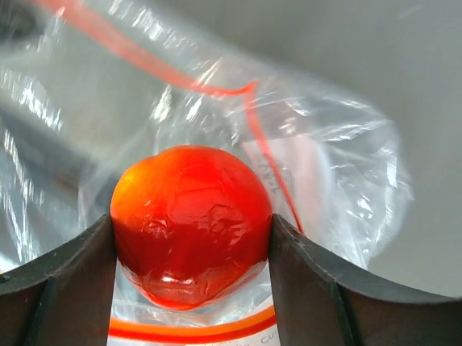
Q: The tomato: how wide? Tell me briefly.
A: Something like 6.7 cm.
